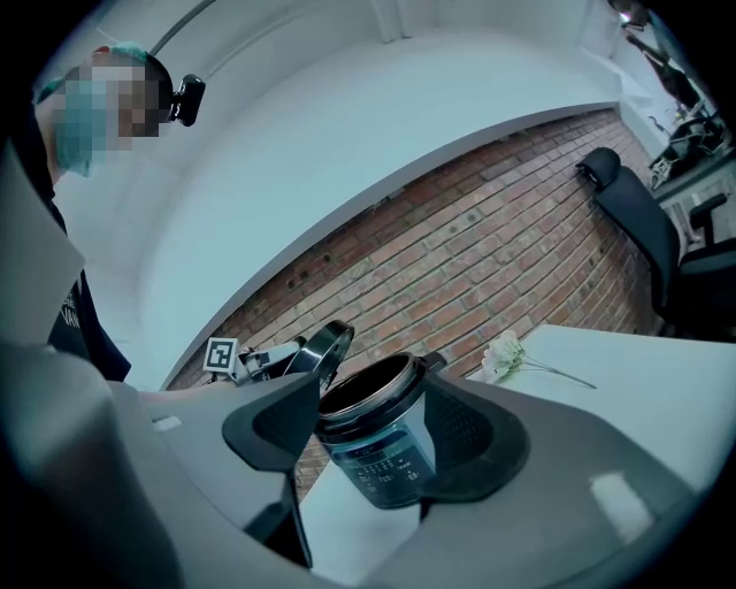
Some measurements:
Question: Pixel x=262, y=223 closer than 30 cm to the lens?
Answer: nope

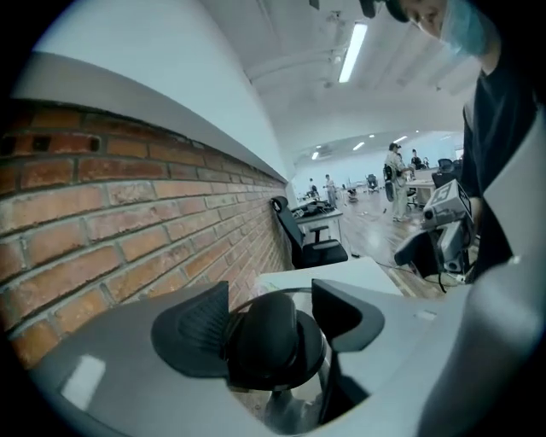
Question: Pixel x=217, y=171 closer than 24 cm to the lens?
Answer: nope

